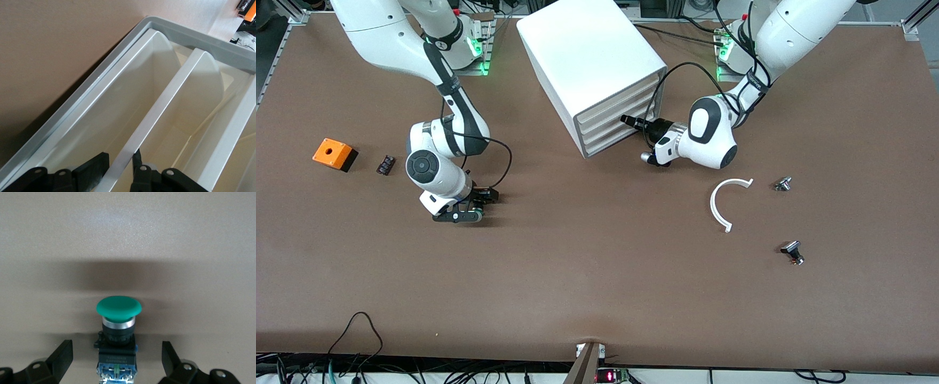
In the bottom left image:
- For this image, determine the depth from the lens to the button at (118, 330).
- approximately 127 mm
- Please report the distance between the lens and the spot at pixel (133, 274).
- approximately 147 mm
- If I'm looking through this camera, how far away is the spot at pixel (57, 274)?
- approximately 147 mm
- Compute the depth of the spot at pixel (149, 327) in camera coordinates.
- approximately 159 mm
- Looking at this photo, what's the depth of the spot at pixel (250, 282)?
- approximately 149 mm
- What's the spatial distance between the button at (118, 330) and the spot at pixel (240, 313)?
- approximately 126 mm
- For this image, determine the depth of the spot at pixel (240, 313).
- approximately 156 mm
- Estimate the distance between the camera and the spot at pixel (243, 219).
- approximately 137 mm
